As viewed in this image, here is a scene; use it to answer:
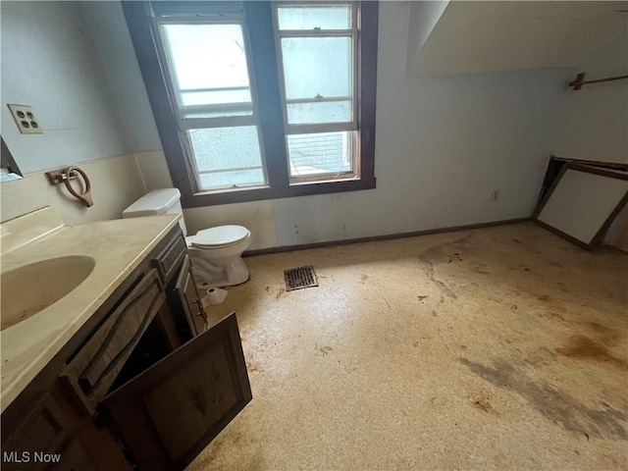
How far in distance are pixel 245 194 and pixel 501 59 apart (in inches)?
89.9

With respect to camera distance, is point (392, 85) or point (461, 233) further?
point (461, 233)

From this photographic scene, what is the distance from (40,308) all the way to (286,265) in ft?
5.11

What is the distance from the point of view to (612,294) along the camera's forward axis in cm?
166

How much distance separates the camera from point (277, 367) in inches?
52.9

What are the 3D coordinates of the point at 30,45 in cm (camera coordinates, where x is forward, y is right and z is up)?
(120, -133, 89)

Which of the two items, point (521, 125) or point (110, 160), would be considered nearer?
point (110, 160)

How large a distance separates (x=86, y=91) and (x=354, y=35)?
5.94 feet

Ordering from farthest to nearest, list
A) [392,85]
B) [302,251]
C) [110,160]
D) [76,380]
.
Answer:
1. [302,251]
2. [392,85]
3. [110,160]
4. [76,380]

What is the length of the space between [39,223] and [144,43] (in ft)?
4.52

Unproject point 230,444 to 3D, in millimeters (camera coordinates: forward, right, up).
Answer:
(1034, -339, -847)

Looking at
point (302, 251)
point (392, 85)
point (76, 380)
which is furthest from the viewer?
point (302, 251)

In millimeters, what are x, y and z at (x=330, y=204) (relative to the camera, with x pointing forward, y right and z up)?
(2355, 149, 285)

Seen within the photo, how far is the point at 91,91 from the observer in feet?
5.17

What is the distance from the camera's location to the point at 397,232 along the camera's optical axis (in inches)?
102

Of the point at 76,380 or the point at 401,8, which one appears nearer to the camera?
the point at 76,380

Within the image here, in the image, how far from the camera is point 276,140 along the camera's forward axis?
2057 mm

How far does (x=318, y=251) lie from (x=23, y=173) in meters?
1.90

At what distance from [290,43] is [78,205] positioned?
1719 mm

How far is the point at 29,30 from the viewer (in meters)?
1.20

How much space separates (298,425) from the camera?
1090mm

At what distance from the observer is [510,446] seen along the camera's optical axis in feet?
3.21

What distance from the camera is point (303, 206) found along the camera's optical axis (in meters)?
2.32
